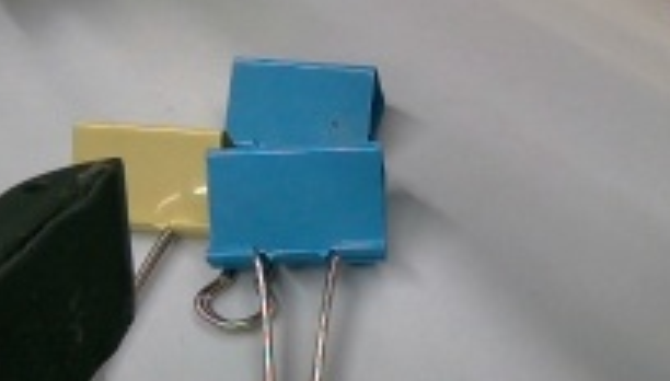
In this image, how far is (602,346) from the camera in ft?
0.51

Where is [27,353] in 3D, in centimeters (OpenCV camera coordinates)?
(-2.8, 1.5, 7.0)

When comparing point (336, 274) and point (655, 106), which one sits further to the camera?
point (655, 106)

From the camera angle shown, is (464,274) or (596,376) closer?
(596,376)

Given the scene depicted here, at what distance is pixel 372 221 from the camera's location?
169 mm

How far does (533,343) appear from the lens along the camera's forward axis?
15.7cm

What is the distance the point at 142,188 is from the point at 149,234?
0.041 ft

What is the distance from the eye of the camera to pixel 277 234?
0.17 metres

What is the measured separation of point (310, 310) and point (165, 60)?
11.1 centimetres

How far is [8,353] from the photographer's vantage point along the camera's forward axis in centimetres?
6.7

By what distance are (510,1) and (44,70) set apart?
0.522 feet

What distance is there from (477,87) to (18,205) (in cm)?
15.7

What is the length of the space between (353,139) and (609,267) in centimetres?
7.3

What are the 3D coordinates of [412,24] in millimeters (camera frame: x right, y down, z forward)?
(26, -55, 234)

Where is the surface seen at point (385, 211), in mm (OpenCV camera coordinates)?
(13, 5, 172)

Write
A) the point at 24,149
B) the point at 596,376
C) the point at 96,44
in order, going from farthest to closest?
1. the point at 96,44
2. the point at 24,149
3. the point at 596,376

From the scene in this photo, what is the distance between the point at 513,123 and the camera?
0.652ft

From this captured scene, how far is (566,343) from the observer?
6.14 inches

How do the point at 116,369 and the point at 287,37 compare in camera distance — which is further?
the point at 287,37

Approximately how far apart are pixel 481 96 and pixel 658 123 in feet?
0.17

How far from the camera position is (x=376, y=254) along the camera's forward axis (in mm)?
169

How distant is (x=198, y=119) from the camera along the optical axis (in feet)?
0.72

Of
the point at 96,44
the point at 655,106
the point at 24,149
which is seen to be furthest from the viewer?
the point at 96,44
